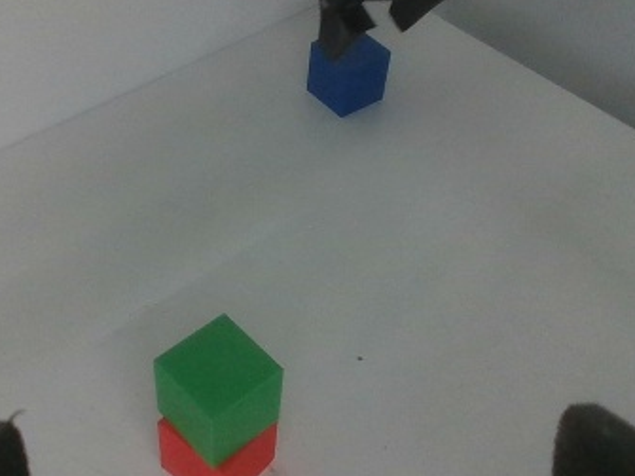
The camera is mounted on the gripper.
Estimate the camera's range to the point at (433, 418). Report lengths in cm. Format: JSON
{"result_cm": 55.2}
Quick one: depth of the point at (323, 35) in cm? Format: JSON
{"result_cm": 66.0}
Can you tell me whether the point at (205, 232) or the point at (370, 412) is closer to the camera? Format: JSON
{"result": "point at (370, 412)"}
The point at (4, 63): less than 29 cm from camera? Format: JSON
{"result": false}
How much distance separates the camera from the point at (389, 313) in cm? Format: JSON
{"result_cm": 60.6}
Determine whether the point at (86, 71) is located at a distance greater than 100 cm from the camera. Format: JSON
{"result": false}
